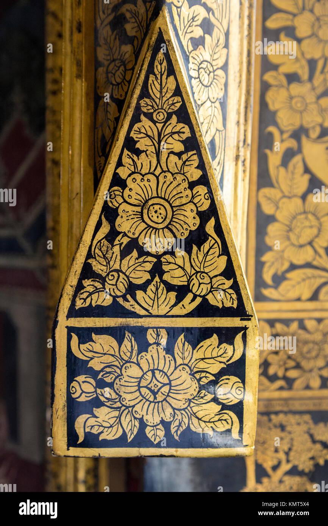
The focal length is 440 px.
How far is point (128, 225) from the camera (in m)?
0.34
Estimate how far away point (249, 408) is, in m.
0.36
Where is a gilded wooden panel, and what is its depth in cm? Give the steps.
Position in the image: (156, 289)
Edge pixels: (150, 453), (163, 8)
Size in pixels = sqrt((163 - 150)^2 + (453 - 8)^2) = 445 px
Real size ≈ 35.0 cm
Distance = focal length * real size / size in pixels = 440 * 35.0 / 445 = 34.6 cm
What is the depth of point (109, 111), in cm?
36.7
